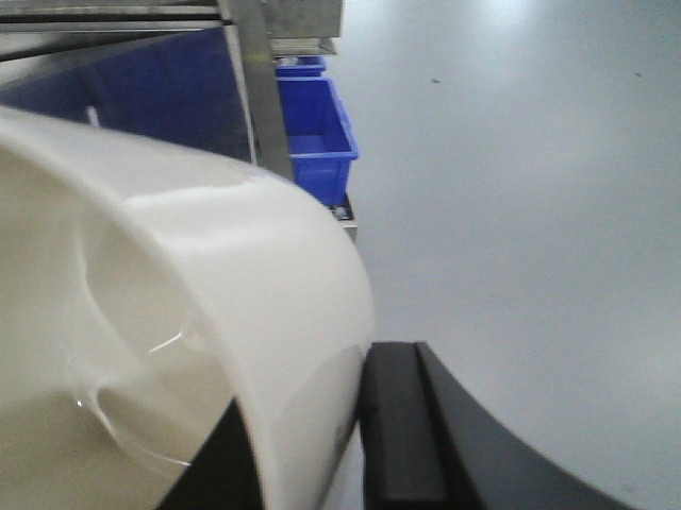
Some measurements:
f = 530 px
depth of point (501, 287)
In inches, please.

~50.5 inches.

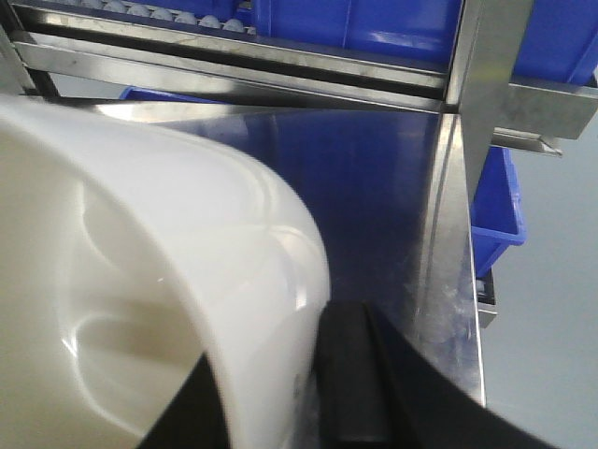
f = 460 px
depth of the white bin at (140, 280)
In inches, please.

~6.7 inches.

